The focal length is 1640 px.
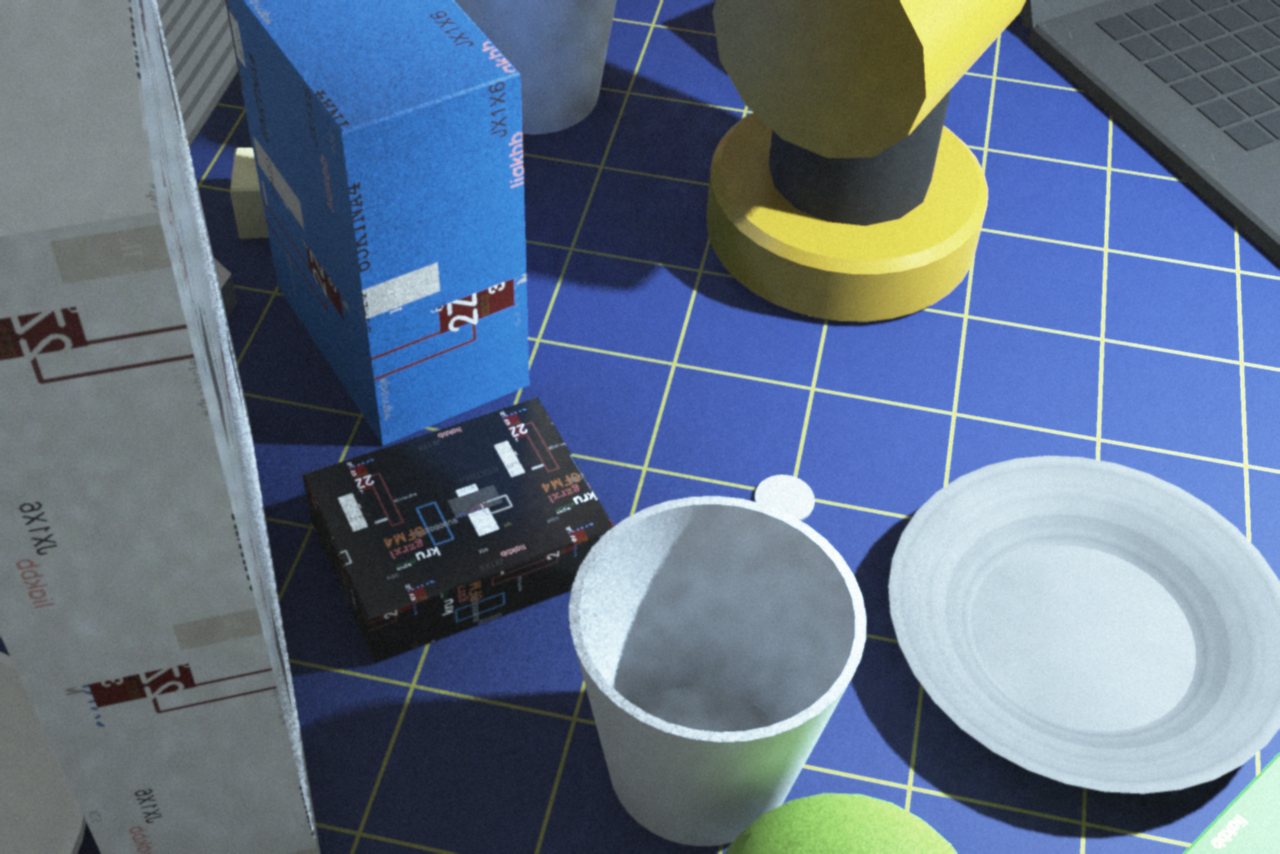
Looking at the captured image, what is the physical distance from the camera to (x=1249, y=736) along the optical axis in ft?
1.774

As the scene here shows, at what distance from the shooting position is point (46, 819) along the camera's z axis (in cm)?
51.5

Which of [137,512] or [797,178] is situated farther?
[797,178]

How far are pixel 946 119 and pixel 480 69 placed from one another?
0.312 metres

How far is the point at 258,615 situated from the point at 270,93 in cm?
24.1

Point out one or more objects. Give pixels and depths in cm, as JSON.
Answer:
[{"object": "coin", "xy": [786, 495], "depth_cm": 62.2}]

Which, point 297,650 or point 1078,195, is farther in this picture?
point 1078,195

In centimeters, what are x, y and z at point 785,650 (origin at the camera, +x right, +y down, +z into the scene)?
(4.7, 7.3, 53.3)

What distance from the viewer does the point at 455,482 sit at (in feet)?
1.929

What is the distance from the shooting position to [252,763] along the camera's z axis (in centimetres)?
45.5

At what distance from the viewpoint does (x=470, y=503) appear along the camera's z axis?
582mm

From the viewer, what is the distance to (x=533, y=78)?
28.93 inches

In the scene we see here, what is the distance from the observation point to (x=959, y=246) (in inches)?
26.60

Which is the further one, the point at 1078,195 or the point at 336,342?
the point at 1078,195

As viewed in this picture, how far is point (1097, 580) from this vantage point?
1.961ft

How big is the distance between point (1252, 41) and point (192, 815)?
2.060 ft

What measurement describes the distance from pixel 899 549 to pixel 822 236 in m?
0.150

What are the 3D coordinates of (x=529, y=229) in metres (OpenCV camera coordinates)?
(-0.049, -0.087, 0.721)
